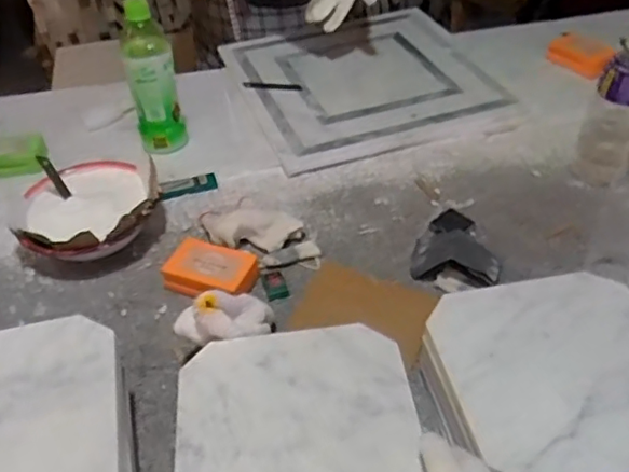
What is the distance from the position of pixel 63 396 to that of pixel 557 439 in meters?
0.385

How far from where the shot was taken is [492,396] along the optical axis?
516mm

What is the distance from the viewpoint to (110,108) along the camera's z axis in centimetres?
101.9

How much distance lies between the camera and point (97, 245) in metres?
0.713

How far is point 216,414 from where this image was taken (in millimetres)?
537

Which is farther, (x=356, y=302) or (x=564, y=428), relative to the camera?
(x=356, y=302)

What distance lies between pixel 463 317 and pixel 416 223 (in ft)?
0.770

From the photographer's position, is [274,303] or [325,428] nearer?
[325,428]

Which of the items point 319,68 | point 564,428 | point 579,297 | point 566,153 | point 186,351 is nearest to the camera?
point 564,428

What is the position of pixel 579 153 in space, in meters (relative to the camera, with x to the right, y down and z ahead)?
(0.361, -0.112, 0.863)

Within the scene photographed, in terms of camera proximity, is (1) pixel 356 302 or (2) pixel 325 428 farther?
(1) pixel 356 302

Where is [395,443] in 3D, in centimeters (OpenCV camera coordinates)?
(6.5, 16.8, 51.4)

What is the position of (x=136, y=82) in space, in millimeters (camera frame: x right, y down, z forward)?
(-238, -206, 845)

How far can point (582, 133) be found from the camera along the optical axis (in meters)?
0.858

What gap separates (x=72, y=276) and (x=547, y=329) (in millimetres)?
526

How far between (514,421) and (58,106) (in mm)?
860

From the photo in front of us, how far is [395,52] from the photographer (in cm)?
113.6

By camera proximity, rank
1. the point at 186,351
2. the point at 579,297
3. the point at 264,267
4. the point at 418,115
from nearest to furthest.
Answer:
the point at 579,297
the point at 186,351
the point at 264,267
the point at 418,115

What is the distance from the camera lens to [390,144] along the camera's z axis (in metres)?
0.927

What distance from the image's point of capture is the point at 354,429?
525 millimetres

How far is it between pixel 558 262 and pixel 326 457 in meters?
0.396

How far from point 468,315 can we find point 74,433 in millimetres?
349

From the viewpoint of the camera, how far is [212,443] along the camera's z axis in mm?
517
